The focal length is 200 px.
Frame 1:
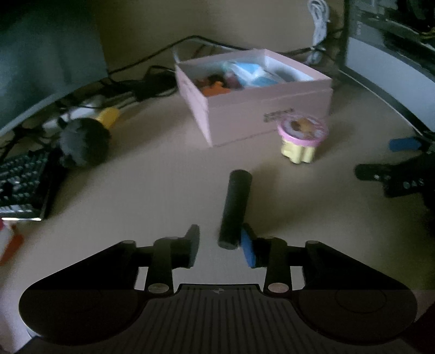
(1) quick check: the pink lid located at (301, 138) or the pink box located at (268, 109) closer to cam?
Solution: the pink lid
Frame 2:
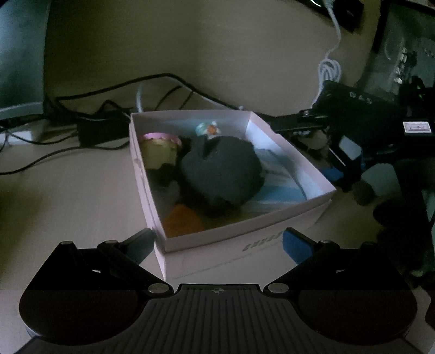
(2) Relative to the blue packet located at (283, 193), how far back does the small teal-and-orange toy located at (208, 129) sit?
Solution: 0.053 m
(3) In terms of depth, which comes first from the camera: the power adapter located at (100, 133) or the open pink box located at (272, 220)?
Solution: the open pink box
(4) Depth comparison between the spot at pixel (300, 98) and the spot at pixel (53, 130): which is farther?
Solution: the spot at pixel (300, 98)
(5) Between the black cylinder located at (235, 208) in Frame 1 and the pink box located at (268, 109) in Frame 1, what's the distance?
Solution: 0.141 m
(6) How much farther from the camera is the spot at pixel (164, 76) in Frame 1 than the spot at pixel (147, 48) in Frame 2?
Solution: 0.117 m
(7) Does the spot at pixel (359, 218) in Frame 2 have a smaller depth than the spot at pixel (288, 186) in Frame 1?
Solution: no
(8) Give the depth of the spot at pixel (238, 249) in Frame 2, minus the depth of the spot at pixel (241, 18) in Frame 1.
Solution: -0.181 m
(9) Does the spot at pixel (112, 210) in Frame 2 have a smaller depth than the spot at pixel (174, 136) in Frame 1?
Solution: yes
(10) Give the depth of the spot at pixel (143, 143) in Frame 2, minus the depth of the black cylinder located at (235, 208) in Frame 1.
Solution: 0.038 m
